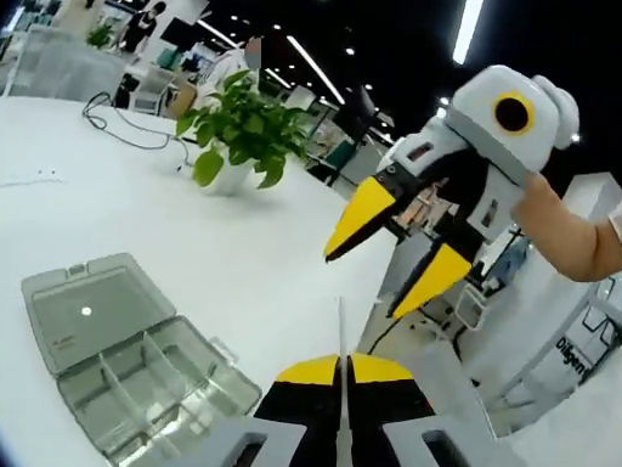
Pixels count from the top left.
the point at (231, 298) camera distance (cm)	35.8
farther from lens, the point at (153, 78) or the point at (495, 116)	point at (153, 78)
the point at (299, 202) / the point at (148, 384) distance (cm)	88.9
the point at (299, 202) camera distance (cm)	101.8
